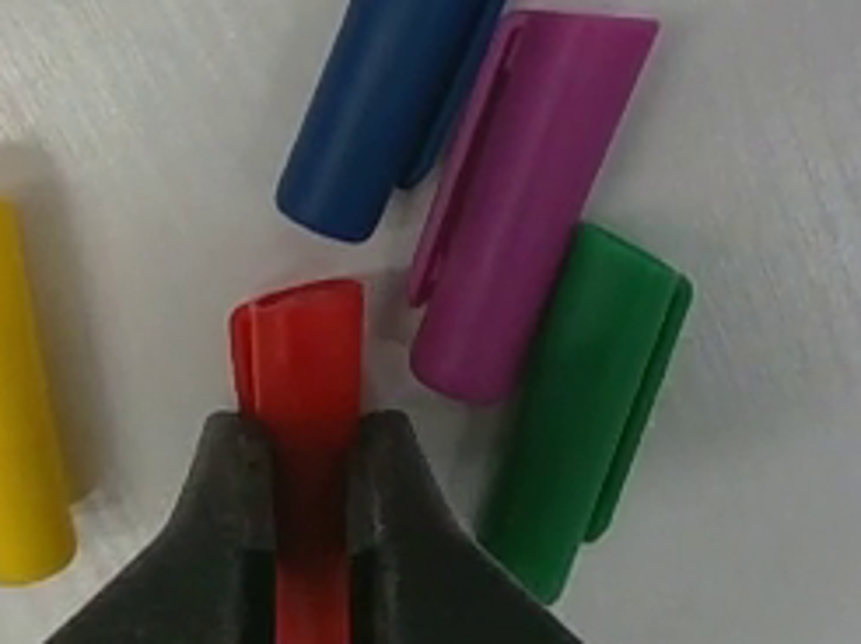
I want a half-size crop that includes the green cap near (621, 306). Which half do I discard, right or left? -> left
A vertical partition drawn in the image halfway between the green cap near (621, 306) and the red cap near (299, 334) splits the picture in two. Which part holds the green cap near (621, 306): left or right? -> right
Swinging the camera left or right: which one points it more away from the red cap near (299, 334)? -> right
Scanning the photo from top to bottom, which of the purple cap near (558, 78) or the green cap near (621, 306) would you reach last? -> the green cap
